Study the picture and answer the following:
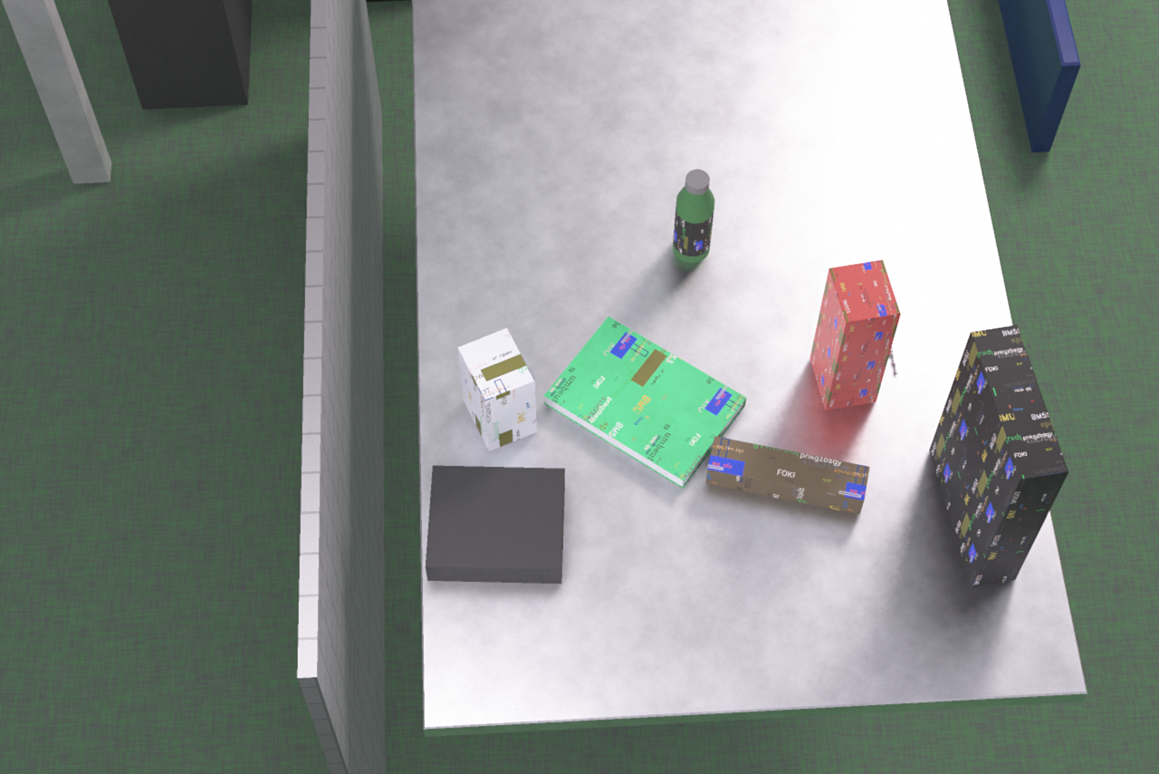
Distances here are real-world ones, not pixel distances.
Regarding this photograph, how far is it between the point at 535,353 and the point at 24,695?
1001mm

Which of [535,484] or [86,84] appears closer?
[535,484]

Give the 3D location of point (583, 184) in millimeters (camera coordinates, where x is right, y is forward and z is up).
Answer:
(5, 2487, 270)

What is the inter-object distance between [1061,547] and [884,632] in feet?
2.692

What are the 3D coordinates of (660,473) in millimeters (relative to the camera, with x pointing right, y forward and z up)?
(98, 2269, -105)

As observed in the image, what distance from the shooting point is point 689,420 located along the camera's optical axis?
2.283 metres

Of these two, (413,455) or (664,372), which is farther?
(413,455)

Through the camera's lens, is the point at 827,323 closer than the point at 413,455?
Yes

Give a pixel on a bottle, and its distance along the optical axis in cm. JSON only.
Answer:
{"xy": [694, 218], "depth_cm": 233.8}

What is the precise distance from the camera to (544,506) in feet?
7.232

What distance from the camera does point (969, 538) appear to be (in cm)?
217.3

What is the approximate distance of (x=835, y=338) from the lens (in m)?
2.199

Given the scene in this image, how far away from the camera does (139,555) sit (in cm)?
287.9

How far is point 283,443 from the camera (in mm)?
2977

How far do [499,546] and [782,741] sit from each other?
0.754 metres

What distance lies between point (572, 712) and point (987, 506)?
0.521 meters

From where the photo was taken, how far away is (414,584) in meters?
2.855

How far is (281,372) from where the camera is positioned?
119.80 inches
